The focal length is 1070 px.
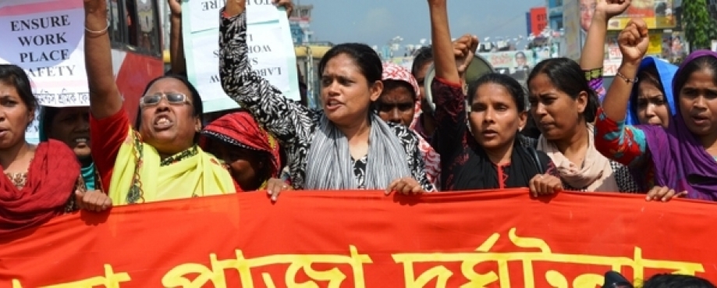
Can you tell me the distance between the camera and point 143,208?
3893 mm

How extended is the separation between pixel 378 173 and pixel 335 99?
1.07 feet

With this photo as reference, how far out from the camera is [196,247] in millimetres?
3910

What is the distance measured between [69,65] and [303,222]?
1614 millimetres

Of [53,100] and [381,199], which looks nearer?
[381,199]

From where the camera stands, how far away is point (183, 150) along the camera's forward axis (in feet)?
13.6

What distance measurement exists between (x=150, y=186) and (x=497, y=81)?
141cm

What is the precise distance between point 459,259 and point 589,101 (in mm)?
1052

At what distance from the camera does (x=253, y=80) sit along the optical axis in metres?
4.07

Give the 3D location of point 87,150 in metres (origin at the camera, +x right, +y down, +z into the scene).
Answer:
(-1.17, 0.03, 4.63)

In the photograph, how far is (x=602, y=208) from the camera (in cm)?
397

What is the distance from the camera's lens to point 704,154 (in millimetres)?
3969

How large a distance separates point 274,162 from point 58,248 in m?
1.23

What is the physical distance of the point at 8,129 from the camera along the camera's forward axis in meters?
3.77

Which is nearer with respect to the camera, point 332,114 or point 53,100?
point 332,114

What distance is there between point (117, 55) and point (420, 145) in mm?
3451

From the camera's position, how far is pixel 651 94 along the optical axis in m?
4.64

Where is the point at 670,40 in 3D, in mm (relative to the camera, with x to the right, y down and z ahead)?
(18382, -6112, 63062)

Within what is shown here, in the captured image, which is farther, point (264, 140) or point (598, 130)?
point (264, 140)

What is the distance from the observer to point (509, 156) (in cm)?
421

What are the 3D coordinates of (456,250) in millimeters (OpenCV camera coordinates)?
(361, 395, 3961)
